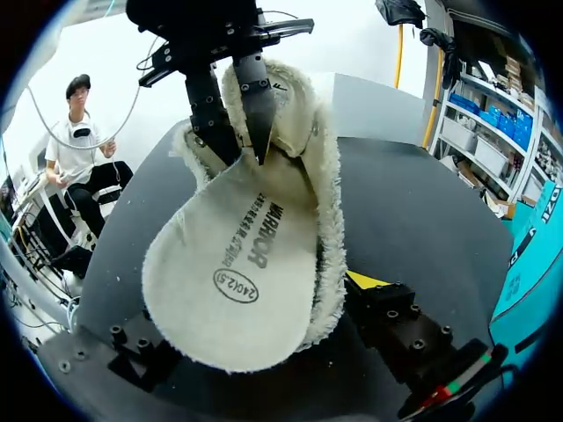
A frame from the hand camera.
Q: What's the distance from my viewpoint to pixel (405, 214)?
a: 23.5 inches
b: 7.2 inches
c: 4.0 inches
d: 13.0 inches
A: b
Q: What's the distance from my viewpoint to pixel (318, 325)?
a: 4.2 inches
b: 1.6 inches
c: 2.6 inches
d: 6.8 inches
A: c
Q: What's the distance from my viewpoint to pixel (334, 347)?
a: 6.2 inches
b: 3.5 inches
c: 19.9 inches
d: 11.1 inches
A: b
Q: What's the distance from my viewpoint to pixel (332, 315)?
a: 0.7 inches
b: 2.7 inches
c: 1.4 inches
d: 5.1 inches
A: b
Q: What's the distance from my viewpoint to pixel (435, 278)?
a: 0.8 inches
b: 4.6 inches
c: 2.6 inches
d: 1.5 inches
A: b
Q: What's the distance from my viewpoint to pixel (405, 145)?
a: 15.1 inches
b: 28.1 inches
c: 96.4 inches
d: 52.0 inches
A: a
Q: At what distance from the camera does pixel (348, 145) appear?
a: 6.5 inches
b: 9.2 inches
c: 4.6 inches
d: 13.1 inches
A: d
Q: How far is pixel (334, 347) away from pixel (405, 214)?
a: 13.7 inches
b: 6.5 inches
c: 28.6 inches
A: b
